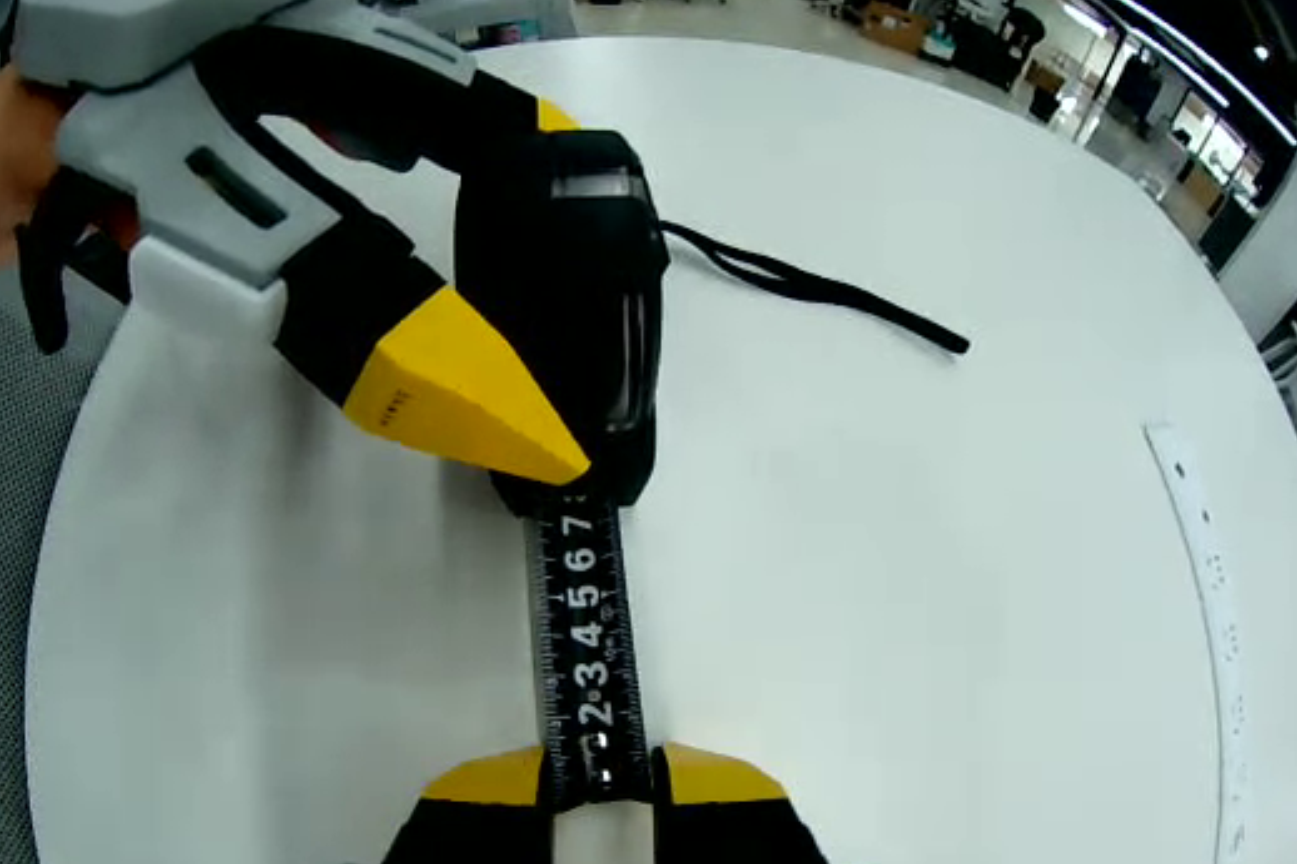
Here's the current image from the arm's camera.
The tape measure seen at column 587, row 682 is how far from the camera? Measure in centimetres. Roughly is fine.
12
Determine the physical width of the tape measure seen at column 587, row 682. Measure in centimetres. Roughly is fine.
2
